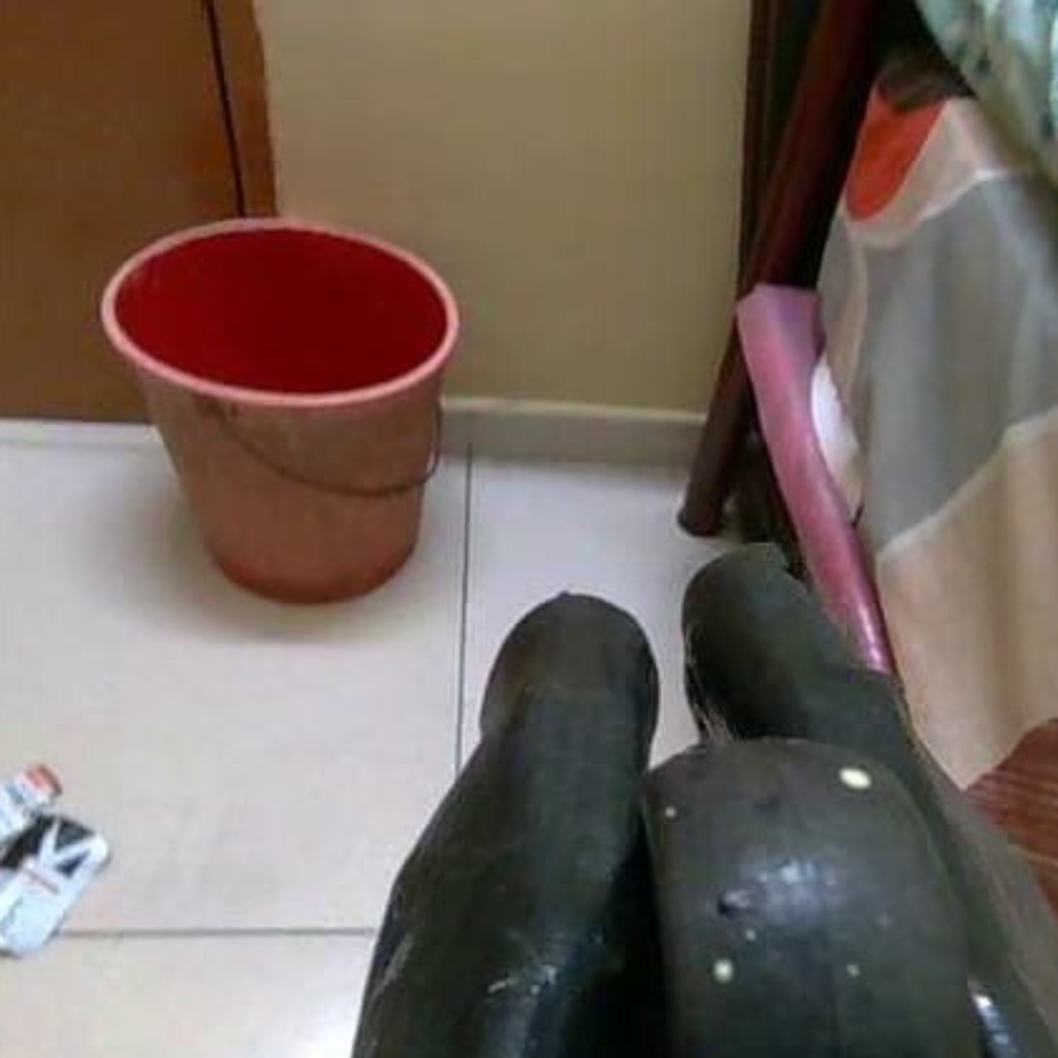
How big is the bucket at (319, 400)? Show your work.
Actual span ~ 35.5 cm
Edge pixels: (234, 219), (399, 569)
Span in the image = sqrt((399 - 234)**2 + (569 - 219)**2) = 387 px
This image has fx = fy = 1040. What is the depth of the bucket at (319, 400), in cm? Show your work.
Depth = focal length * actual span / span in the image = 1040 * 35.5 / 387 = 95.4 cm
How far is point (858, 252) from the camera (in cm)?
75.0
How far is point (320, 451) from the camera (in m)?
0.85
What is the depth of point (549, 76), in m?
0.89
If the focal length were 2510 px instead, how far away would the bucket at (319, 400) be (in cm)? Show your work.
Depth = focal length * actual span / span in the image = 2510 * 35.5 / 387 = 230.2 cm
